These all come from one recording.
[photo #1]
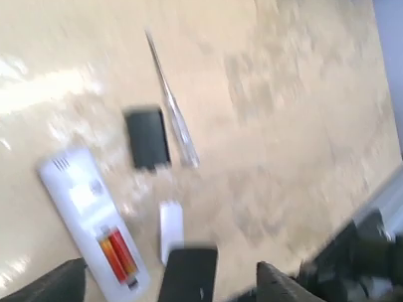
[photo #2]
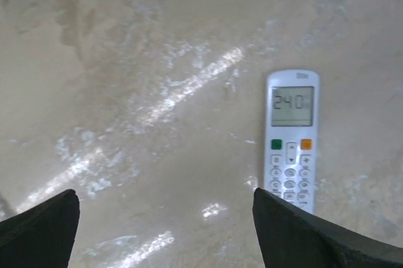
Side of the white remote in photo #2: right.
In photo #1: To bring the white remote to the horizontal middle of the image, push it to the right.
